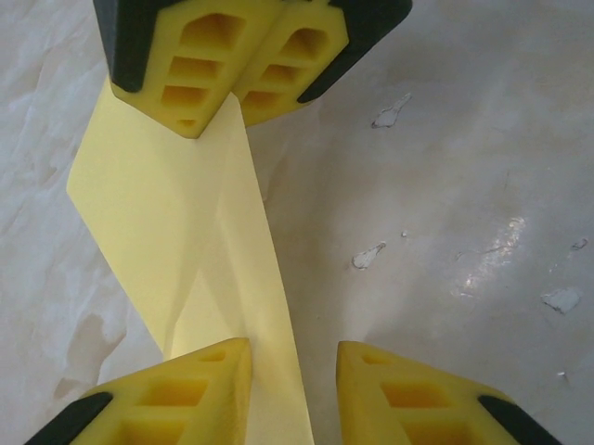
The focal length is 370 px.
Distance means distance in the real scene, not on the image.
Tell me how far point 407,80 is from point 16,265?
0.701 ft

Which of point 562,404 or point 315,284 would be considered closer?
point 562,404

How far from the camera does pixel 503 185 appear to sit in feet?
0.363

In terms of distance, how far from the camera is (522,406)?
95mm

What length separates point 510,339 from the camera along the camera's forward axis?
0.326 feet

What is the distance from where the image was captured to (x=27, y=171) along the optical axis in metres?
0.213

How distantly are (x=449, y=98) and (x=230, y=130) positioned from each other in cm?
7.8

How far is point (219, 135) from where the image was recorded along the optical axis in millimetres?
98

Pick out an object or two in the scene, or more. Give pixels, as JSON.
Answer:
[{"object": "plane", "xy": [159, 213]}]

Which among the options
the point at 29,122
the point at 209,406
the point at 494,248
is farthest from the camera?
the point at 29,122

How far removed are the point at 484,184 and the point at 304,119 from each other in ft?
0.231

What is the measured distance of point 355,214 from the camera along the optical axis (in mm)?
127

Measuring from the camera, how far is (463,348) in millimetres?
103

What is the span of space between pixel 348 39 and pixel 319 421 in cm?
10.7

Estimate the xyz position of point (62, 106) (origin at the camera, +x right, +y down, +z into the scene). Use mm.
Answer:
(-137, -72, 217)

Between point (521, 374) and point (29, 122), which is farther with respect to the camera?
point (29, 122)

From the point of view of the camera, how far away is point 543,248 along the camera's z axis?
102 millimetres

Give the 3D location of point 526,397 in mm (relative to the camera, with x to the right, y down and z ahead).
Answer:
(62, 45, 95)
